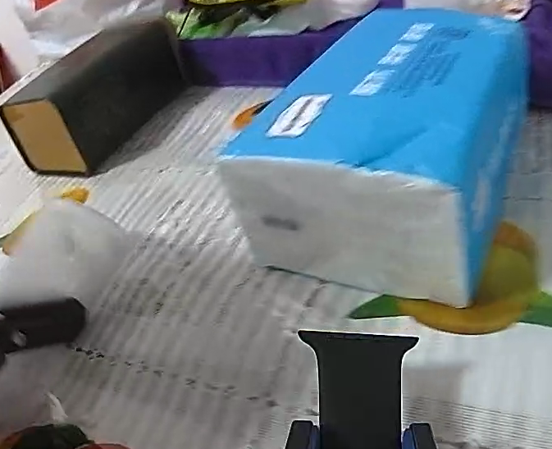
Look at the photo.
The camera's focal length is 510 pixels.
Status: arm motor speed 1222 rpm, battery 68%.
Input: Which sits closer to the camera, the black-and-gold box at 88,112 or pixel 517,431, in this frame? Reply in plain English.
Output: Between the black-and-gold box at 88,112 and pixel 517,431, the one that comes first in depth is pixel 517,431.
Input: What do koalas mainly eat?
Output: Koalas mainly eat eucalyptus leaves.
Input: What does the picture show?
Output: A blue and white pack, a dark box with a tan end and a whitish, blurry object sit on a patterned white cloth, with a purple-sided container behind them.
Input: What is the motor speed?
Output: The motor speed is 1222 rpm.
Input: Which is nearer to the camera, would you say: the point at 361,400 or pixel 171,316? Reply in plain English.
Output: Comparing the point at 361,400 with pixel 171,316, the nearer to the camera is the point at 361,400.
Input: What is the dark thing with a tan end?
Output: It is a dark, box-shaped object with a flat tan end.
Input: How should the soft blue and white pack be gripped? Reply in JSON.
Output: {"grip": "across its narrower sides", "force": "gentle", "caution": "avoid crushing or tearing the wrapper"}
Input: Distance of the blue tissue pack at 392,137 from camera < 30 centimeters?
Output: Yep.
